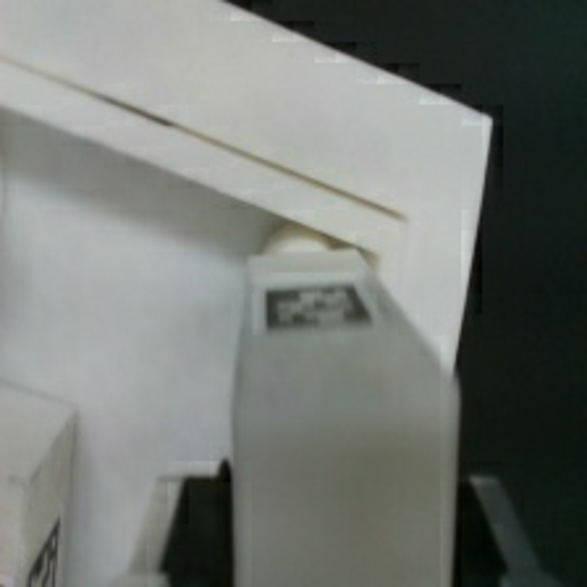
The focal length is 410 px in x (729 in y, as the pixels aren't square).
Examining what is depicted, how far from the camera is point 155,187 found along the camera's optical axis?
0.460 feet

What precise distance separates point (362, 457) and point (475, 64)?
11.2cm

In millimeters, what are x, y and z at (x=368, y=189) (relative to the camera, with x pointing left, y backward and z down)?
(-20, -117, -16)

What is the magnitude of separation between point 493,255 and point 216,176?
0.102 m

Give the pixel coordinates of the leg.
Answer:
(326, 394)

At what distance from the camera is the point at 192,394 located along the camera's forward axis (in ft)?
0.490

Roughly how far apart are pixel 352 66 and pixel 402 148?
0.063 feet

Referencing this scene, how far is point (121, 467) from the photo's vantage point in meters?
0.151

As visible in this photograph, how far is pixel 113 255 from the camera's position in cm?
14.2

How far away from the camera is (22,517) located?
118mm

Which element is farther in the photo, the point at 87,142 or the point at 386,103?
the point at 87,142

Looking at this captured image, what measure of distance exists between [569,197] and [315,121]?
0.332 ft

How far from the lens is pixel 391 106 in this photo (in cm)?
11.5

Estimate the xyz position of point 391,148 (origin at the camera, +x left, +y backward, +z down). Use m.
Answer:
(-0.026, -0.117, -0.022)

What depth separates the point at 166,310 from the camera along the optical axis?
0.145m

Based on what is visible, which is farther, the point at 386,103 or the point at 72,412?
the point at 72,412

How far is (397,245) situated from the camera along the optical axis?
12.0 centimetres

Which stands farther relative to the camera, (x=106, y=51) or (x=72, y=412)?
(x=72, y=412)
